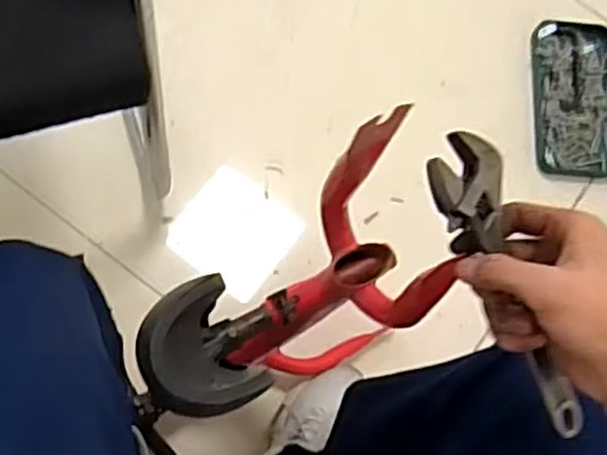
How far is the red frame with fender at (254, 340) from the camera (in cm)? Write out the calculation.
Opposite edges: (135, 347), (411, 108)
Real span ≈ 27.3 cm
Span in pixels = √((411 - 135)² + (347 - 108)²) = 365 px
Focal length ≈ 730 px
Depth = focal length × real span / span in pixels = 730 × 27.3 / 365 = 54.6 cm
